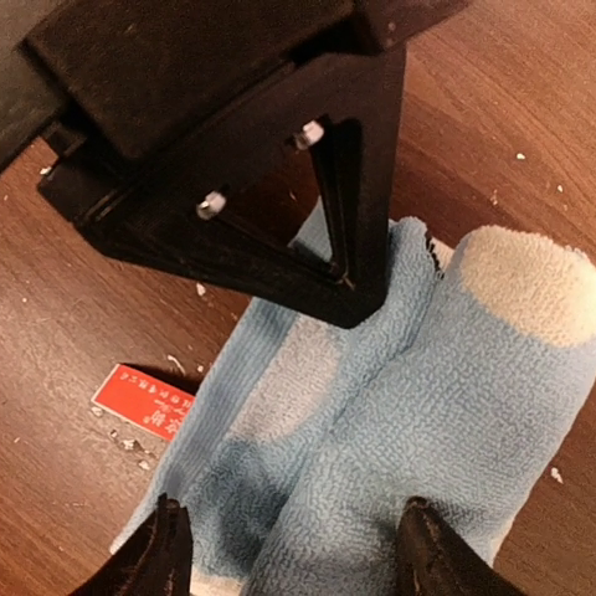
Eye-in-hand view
Q: After mirroring the image left-to-right, on which side of the gripper, left or right, would the orange tag near (x=134, y=396) sit? Format: JSON
A: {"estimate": "right"}
Q: As a diptych made by cutting this image in two, which panel shows the orange tag near (x=134, y=396), right or left? Format: JSON
A: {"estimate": "left"}
